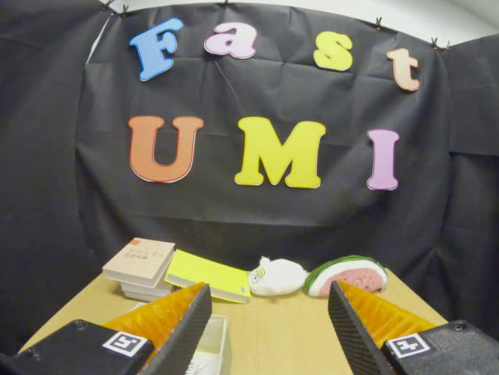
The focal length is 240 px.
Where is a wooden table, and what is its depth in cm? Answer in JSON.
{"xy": [282, 361], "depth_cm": 39.7}
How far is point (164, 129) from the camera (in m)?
0.903
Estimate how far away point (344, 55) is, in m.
0.945
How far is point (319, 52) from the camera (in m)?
0.931
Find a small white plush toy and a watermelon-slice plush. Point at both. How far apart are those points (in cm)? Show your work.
Small white plush toy: pixel (276, 277), depth ≈ 69.2 cm
Watermelon-slice plush: pixel (350, 273), depth ≈ 68.9 cm
Difference across the image ≈ 23.1 cm
Depth difference = 69.2 − 68.9 = 0.3 cm
Straight-line distance = √(difference across the image² + depth difference²) = √(23.1² + 0.3²) = 23.1 cm
